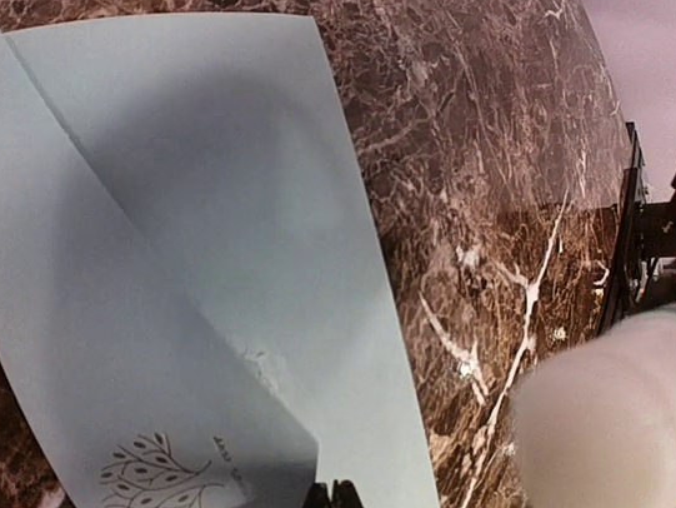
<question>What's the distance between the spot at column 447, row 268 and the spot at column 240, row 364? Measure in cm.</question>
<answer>9.4</answer>
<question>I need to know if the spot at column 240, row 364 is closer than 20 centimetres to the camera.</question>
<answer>Yep.</answer>
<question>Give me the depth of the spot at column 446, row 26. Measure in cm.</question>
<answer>18.1</answer>
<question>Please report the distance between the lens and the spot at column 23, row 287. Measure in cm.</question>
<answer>7.2</answer>
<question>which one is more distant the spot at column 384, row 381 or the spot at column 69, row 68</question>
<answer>spot at column 384, row 381</answer>
